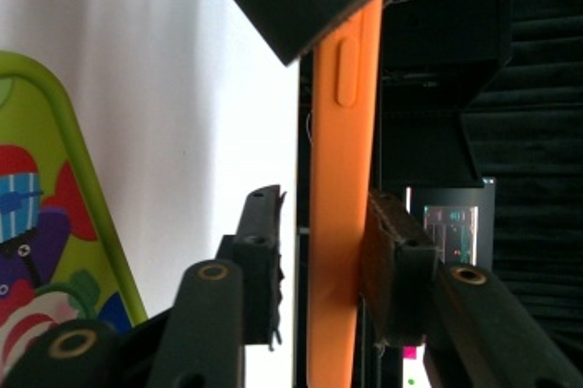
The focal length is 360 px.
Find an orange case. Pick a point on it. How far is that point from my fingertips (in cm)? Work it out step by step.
Where the fingertips would meet: at (311, 209), depth ~ 11.2 cm
Orange case: at (345, 70), depth ~ 7.4 cm
Forward = object depth - fingertip depth = 7.4 - 11.2 = -3.8 cm
Right of the fingertips ~ 0.4 cm
Down from the fingertips ~ -3.1 cm
Straight-line distance = sqrt(forward**2 + right**2 + down**2) = sqrt((-3.8)**2 + 0.4**2 + (-3.1)**2) = 4.9 cm
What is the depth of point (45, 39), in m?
0.110
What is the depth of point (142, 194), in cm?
15.6
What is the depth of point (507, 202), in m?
1.596
